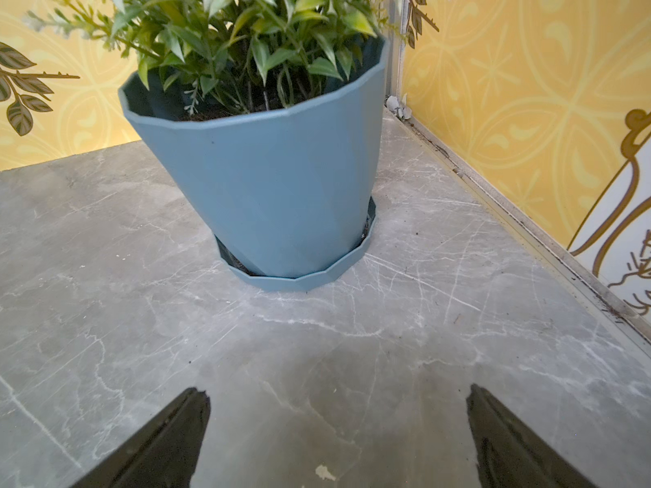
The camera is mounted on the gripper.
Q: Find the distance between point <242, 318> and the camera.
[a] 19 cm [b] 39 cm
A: [a]
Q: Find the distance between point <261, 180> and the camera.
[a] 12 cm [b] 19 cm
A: [a]
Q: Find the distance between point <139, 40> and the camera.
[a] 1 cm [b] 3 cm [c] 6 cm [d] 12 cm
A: [d]
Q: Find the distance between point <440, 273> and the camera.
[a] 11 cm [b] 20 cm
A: [b]
